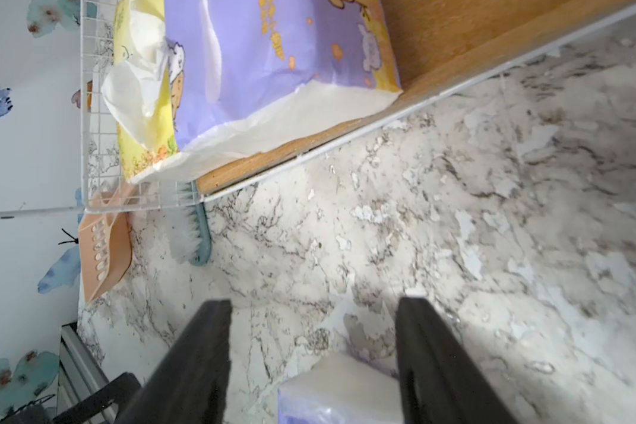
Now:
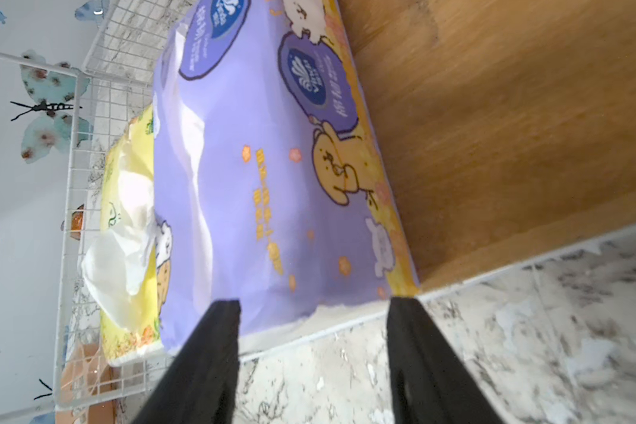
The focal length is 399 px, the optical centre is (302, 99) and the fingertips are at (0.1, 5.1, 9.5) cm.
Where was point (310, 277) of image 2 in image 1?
[307, 54]
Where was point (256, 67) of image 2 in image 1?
out of view
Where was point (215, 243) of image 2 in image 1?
[223, 49]
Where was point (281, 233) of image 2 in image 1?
[284, 22]
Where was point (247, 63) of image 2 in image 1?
out of view
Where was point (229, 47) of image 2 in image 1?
out of view
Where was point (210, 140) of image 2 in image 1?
out of view
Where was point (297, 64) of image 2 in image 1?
out of view
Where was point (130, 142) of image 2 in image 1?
out of view
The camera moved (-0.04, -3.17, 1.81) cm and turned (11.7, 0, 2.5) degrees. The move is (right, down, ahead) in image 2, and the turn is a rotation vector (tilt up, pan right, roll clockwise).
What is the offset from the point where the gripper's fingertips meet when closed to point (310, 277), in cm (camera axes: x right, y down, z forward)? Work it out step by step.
Match in image 1: (307, 54)
Lens distortion: small, but non-square pixels can throw off triangulation
Depth by eye ~ 10.7 cm
Right of the camera ~ 0.2 cm
Down from the camera ~ 4.5 cm
Offset = (right, down, depth) - fingertips = (0.2, 4.5, 10.7) - (0.1, 5.1, 9.5) = (0.1, -0.6, 1.2) cm
Between the fingers? maybe
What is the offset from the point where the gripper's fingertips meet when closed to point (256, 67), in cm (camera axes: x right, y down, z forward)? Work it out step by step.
Match in image 1: out of view, so can't triangulate
Depth by eye ~ 13.4 cm
Right of the camera = (x - centre x) * depth / focal length = (256 - 302) * 13.4 / 399 = -1.5 cm
Down from the camera = (y - centre y) * depth / focal length = (67 - 99) * 13.4 / 399 = -1.1 cm
Offset = (right, down, depth) - fingertips = (-1.5, -1.1, 13.4) - (0.1, 5.1, 9.5) = (-1.6, -6.2, 3.9) cm
Between the fingers? no
